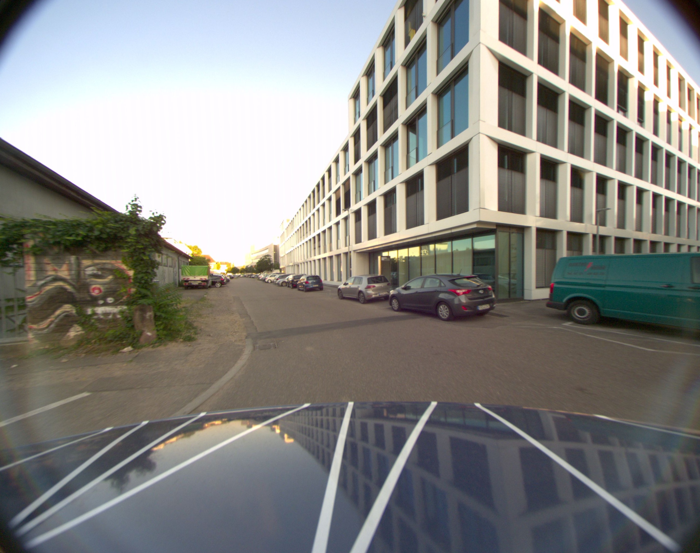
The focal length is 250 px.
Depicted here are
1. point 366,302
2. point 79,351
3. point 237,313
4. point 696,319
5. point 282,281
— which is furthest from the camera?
point 282,281

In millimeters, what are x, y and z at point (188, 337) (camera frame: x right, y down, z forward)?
(-4149, 1468, 6245)

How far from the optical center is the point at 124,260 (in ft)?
15.8

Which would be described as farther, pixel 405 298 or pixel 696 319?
pixel 405 298

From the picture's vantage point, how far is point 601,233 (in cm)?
1395

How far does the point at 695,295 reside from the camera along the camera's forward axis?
514 cm

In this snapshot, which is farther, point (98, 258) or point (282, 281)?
point (282, 281)

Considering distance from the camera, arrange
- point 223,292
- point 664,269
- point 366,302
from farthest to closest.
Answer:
point 223,292
point 366,302
point 664,269

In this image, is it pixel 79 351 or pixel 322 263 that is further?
pixel 322 263

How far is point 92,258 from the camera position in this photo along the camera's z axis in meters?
4.73

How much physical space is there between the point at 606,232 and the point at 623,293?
1191 centimetres

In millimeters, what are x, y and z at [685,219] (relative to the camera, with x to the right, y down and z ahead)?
(27672, -4955, 20359)

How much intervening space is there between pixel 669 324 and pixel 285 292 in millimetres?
20513

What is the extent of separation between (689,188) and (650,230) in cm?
992

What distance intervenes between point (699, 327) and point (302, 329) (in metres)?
9.18

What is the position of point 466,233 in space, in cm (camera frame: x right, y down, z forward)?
(549, -216, 1171)

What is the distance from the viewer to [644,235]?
16.7 meters

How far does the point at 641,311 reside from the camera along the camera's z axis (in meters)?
5.80

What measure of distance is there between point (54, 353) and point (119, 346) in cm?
92

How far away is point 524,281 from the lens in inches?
447

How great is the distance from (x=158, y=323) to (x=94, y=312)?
1088 mm

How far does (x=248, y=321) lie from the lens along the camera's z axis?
364 inches

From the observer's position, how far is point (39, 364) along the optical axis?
4.32 metres
